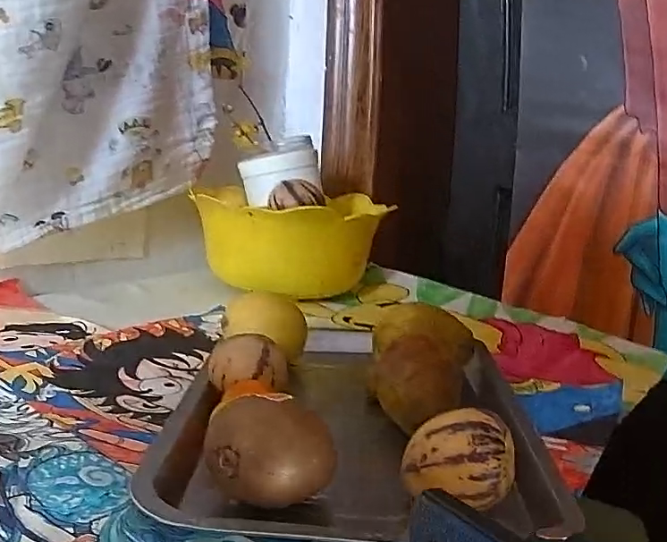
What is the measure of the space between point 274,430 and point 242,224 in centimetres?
37.7

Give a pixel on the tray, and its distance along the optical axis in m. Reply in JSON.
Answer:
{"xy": [366, 482], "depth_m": 0.322}

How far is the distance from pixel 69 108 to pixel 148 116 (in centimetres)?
8.7

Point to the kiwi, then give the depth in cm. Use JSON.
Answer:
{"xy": [272, 451], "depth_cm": 27.1}

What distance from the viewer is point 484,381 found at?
1.466 feet

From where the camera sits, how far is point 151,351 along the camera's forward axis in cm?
48.8

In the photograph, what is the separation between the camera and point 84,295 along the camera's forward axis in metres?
0.62

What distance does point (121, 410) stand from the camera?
379mm

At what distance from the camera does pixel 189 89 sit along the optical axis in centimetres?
69.4

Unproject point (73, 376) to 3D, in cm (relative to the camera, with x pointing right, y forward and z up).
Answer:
(-17.1, 41.8, -7.0)

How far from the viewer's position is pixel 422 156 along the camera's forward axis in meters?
0.91

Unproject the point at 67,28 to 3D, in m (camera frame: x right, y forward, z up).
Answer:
(-0.228, 0.543, 0.225)

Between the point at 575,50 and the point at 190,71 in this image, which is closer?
the point at 190,71

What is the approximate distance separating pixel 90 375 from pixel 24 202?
0.22 m

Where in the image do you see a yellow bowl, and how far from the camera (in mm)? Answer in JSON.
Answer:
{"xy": [285, 245], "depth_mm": 631}

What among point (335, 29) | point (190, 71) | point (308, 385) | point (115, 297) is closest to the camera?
point (308, 385)

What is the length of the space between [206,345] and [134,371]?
0.08m

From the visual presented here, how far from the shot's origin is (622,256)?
849 mm

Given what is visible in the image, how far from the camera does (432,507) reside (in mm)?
117

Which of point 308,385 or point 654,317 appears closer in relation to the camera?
point 308,385
